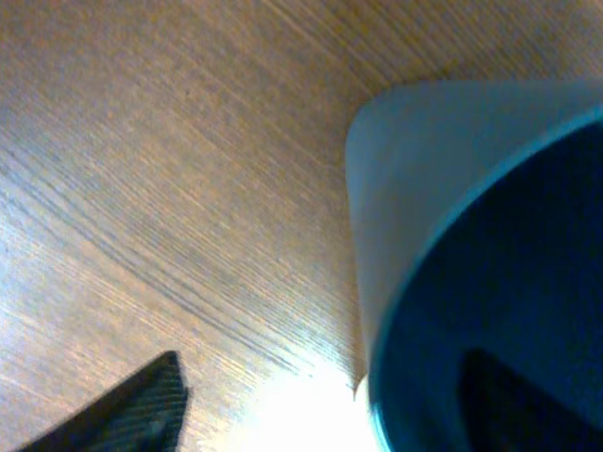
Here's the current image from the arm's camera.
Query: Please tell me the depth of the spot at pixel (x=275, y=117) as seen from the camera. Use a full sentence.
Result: The estimated depth of the spot at pixel (x=275, y=117) from the camera is 21.3 cm.
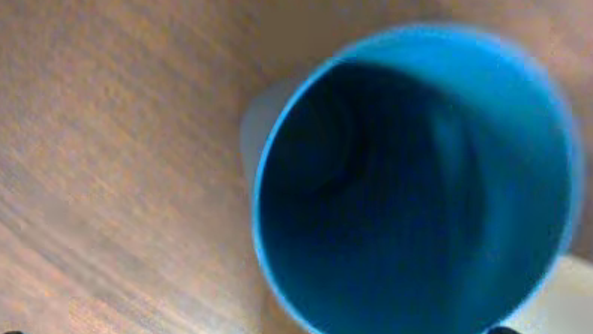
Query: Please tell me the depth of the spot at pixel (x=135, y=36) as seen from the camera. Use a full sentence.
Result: The estimated depth of the spot at pixel (x=135, y=36) from the camera is 26.6 cm.
